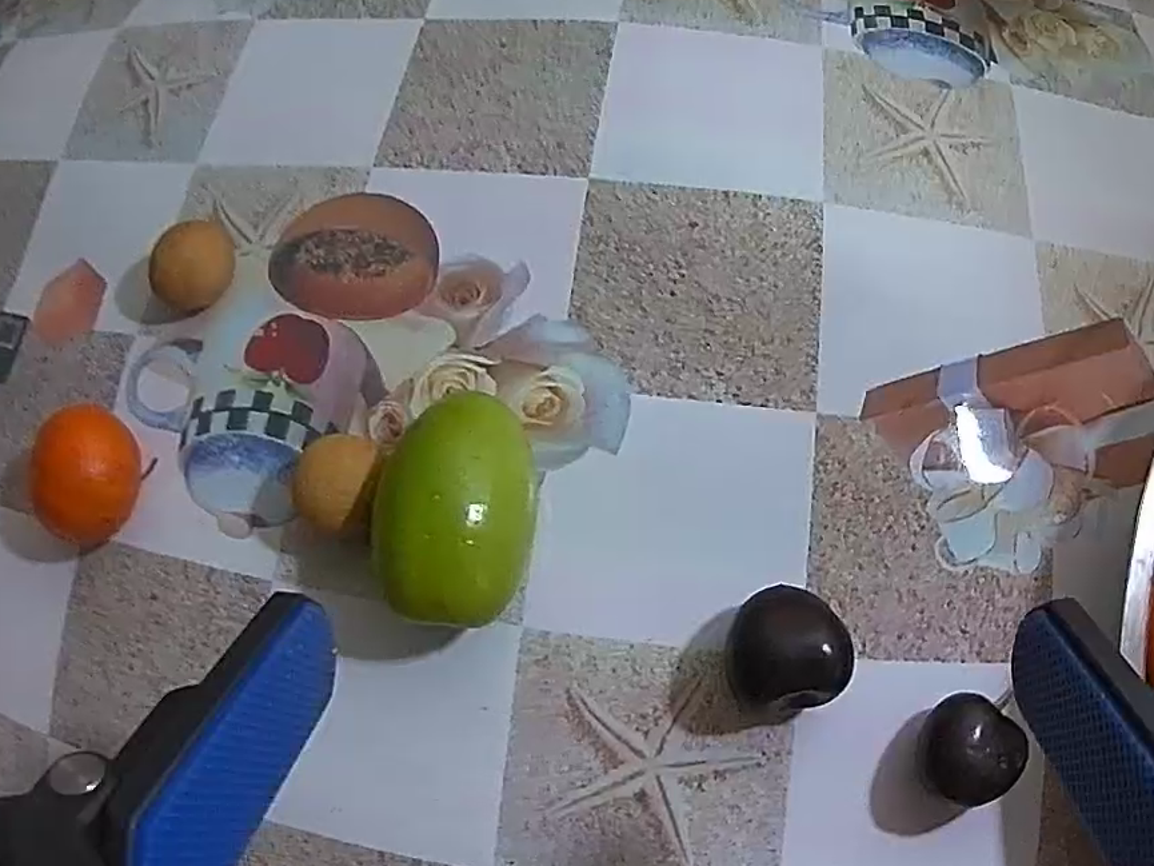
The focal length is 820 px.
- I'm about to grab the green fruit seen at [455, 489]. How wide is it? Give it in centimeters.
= 3.5
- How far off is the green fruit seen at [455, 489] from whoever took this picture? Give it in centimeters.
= 16.5
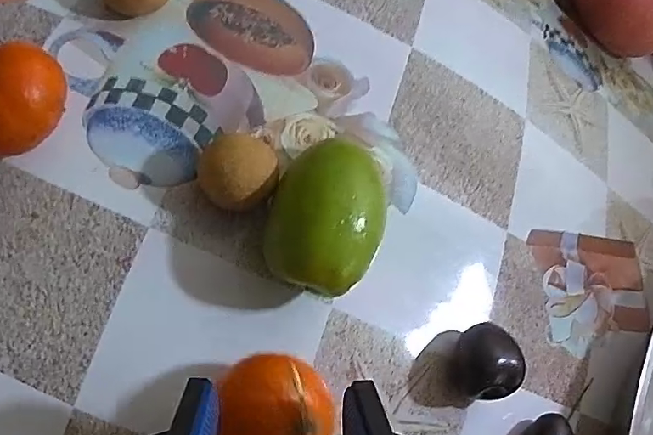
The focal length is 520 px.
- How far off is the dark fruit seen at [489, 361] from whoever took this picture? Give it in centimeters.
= 16.6
